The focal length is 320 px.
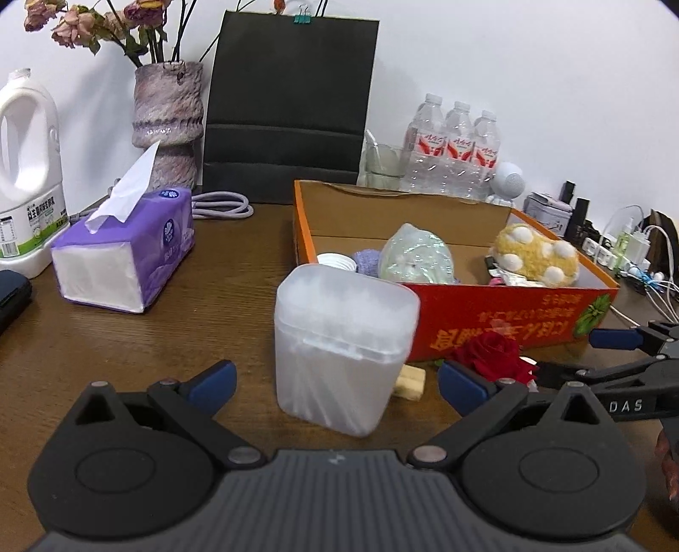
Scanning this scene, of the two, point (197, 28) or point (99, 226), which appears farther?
point (197, 28)

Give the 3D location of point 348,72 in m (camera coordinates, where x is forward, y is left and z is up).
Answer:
(0.402, -0.016, 0.319)

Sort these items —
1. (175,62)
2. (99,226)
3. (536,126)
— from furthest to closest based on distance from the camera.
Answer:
(536,126)
(175,62)
(99,226)

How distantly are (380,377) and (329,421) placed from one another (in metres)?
0.048

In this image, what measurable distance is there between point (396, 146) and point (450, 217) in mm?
239

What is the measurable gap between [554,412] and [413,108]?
0.603 metres

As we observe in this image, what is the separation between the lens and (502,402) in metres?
0.079

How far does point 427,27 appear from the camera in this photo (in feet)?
1.438

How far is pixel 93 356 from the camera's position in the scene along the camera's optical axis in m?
0.176

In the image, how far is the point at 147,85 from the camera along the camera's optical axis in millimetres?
357

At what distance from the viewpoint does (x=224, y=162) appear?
0.445m

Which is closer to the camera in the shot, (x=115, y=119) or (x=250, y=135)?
(x=250, y=135)

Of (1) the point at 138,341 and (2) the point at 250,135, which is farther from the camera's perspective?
(2) the point at 250,135

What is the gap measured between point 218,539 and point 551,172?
0.847m

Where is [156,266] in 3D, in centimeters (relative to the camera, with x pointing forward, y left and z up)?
(23.7, 15.3, 1.5)

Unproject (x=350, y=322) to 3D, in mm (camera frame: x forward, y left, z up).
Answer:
(133, -5, -16)

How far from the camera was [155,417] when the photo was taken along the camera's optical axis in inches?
3.09

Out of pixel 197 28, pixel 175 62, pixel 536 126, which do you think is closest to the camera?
pixel 175 62

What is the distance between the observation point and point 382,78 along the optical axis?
0.498 metres

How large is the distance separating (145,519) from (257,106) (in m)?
0.496

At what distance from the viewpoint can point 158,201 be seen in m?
0.248

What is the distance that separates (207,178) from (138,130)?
6.19 inches

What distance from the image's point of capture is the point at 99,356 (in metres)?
0.179
